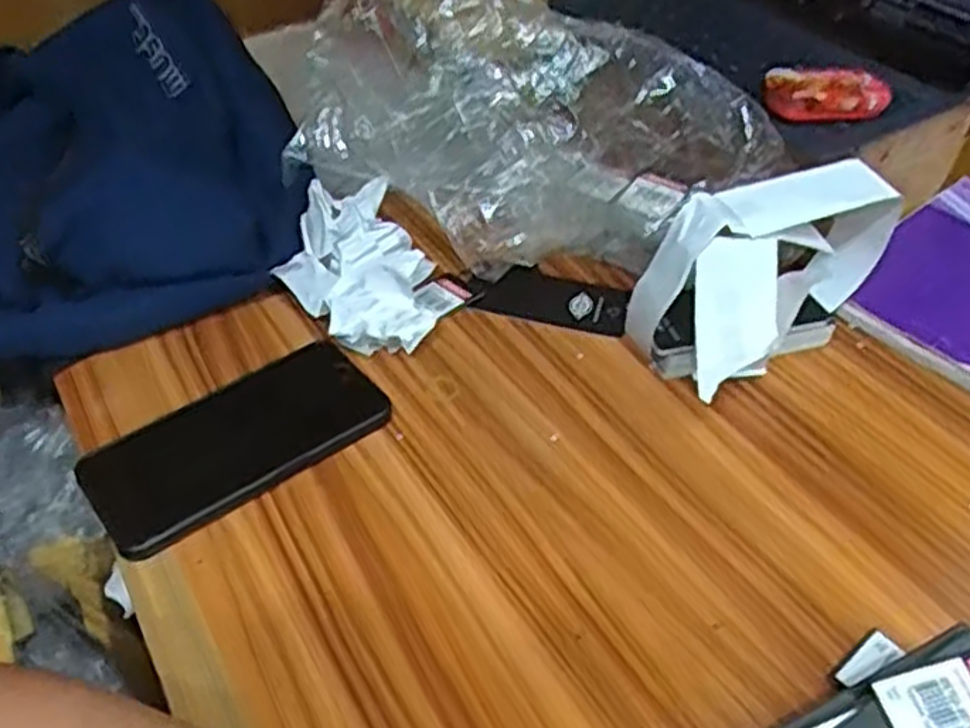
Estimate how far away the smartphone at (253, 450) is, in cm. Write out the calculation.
Opposite edges: (101, 523), (366, 374)
Physical span across the line of sight ~ 17.1 cm
Span in the image = sqrt((366 - 101)**2 + (523 - 374)**2) = 304 px
Focal length ~ 870 px
Distance from the camera = focal length * physical span / span in the image = 870 * 17.1 / 304 = 48.9 cm
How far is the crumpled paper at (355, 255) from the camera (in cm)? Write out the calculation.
Opposite edges: (373, 179), (372, 354)
Physical span across the line of sight ~ 11.3 cm
Span in the image = sqrt((373 - 372)**2 + (354 - 179)**2) = 175 px
Distance from the camera = focal length * physical span / span in the image = 870 * 11.3 / 175 = 56.2 cm
